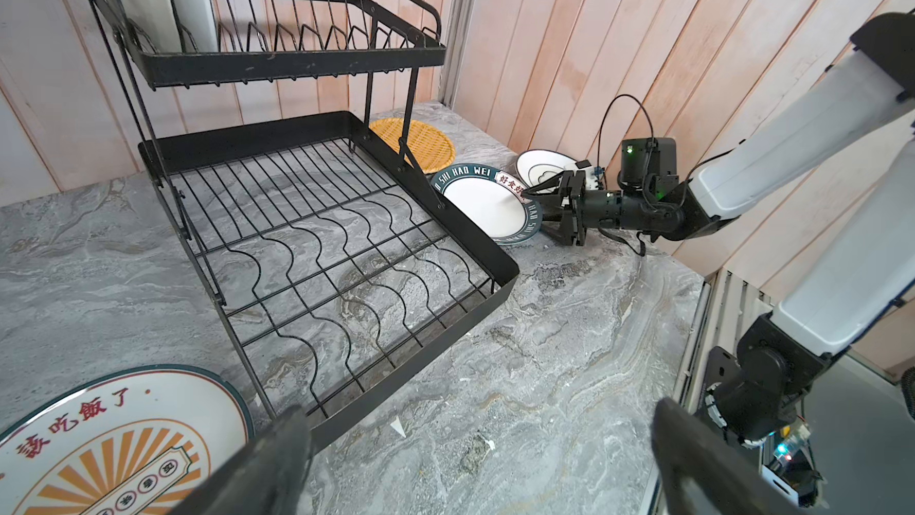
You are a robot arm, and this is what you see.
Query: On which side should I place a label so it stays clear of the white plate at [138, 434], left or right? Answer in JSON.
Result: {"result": "right"}
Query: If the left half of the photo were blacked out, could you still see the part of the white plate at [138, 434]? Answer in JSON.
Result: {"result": "no"}
